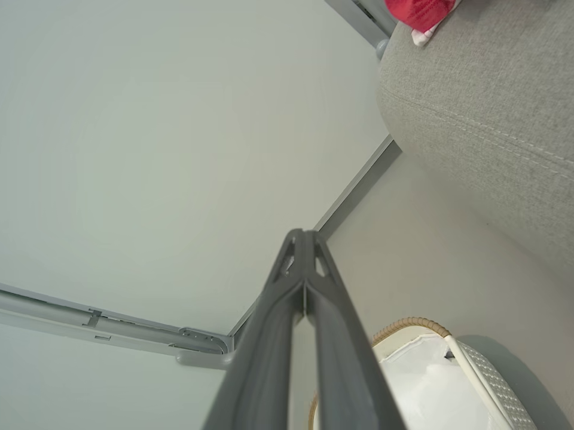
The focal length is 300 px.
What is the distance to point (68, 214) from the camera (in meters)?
0.678

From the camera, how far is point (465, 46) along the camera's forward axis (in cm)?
22.6

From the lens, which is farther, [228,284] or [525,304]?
[228,284]

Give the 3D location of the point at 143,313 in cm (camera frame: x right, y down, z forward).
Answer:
(-43.3, 29.9, 88.6)

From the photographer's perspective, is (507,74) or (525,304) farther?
(525,304)

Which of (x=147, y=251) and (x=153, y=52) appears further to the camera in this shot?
(x=147, y=251)

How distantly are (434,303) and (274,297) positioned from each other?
54.4 cm

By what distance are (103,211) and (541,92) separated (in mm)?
787

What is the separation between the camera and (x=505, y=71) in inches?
7.45

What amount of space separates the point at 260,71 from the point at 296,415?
0.785m

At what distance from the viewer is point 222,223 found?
0.762m

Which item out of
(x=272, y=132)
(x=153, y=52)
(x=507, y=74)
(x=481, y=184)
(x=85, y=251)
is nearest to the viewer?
(x=507, y=74)

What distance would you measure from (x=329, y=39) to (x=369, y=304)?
0.566m

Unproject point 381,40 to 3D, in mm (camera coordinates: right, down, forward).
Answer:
(193, -356, 585)

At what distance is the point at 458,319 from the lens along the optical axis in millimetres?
478

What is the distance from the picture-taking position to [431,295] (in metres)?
0.534

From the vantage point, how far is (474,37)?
0.218 metres

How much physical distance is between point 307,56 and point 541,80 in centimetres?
49.2

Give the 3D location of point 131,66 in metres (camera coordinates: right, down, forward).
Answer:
(-0.291, -0.279, 0.546)

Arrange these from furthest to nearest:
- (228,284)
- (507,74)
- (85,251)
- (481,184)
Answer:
(228,284) → (85,251) → (481,184) → (507,74)

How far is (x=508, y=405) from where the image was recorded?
30.0 cm

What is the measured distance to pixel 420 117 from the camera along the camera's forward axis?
28.4cm

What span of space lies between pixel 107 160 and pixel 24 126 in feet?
0.518
